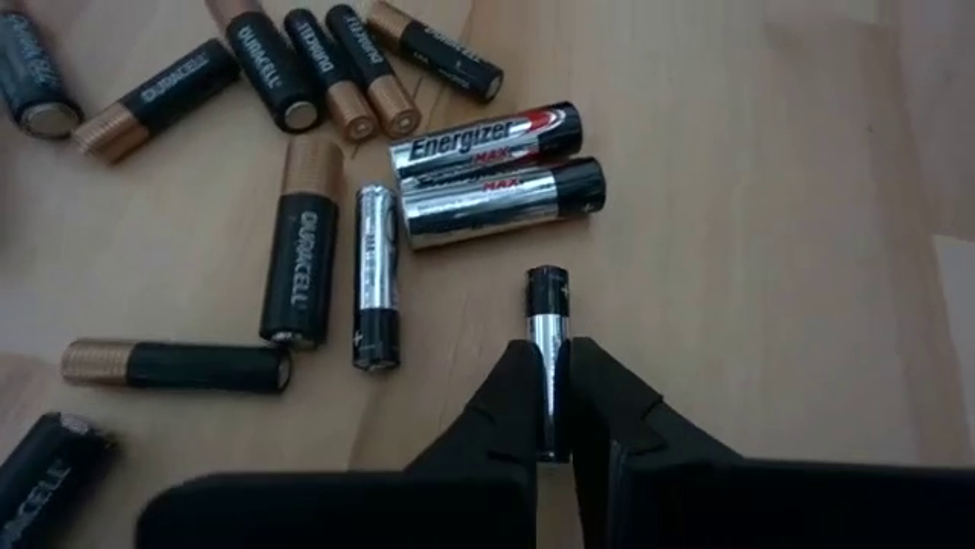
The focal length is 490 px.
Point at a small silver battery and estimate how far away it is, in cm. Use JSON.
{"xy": [468, 208], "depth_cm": 11.3}
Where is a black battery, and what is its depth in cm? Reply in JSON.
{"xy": [55, 462], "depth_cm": 8.7}
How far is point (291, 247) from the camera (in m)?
0.105
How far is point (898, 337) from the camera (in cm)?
12.1
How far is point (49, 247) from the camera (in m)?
0.113
